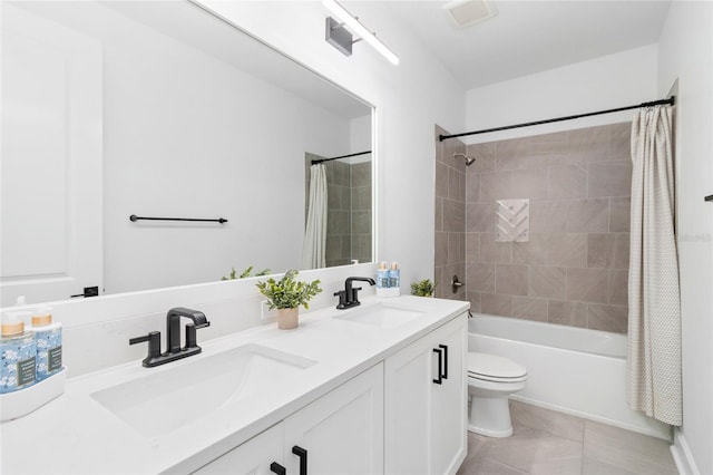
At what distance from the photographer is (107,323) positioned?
2.96ft

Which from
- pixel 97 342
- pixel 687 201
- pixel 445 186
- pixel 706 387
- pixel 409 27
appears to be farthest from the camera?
pixel 445 186

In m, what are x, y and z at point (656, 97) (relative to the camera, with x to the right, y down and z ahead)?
(2.23, -1.04, 2.57)

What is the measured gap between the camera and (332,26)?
1629 mm

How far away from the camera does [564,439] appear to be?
2.08 m

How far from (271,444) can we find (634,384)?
7.85ft

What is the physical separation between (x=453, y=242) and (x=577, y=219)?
3.30ft

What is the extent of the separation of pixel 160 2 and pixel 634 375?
295 cm

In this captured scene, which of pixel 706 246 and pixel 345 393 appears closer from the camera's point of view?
pixel 345 393

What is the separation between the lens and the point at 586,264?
2.83 metres

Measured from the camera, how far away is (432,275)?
8.62 ft

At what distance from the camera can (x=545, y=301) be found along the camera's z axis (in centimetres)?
300

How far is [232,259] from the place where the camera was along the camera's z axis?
1240 millimetres

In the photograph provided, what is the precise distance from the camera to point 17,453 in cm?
54

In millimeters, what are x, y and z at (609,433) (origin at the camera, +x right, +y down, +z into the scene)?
(1569, 1211, 2146)

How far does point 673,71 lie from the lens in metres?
2.11

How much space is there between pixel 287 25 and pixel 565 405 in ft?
9.27

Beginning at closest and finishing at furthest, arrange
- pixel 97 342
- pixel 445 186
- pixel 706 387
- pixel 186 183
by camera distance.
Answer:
pixel 97 342 < pixel 186 183 < pixel 706 387 < pixel 445 186

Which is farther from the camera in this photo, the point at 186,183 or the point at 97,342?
the point at 186,183

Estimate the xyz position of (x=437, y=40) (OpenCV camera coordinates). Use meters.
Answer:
(0.58, -1.41, 2.49)

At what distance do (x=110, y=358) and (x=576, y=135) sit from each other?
335cm

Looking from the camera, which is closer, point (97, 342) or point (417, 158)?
point (97, 342)

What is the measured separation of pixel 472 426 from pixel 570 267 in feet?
5.21
